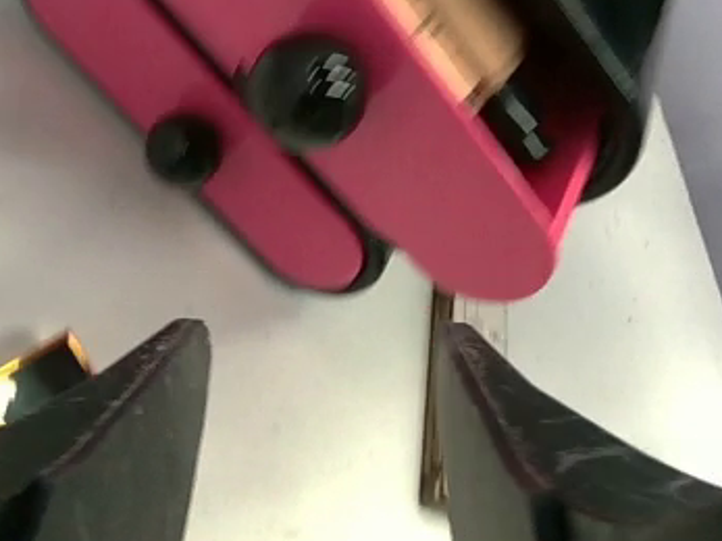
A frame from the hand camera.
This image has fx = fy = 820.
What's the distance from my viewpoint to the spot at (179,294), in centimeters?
33 centimeters
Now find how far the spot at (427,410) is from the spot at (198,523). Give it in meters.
0.14 meters
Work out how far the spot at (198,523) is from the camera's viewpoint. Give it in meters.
0.31 meters
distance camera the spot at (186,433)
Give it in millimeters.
131 millimeters
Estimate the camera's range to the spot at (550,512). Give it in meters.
0.07 meters
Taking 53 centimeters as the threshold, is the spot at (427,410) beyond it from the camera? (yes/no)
No
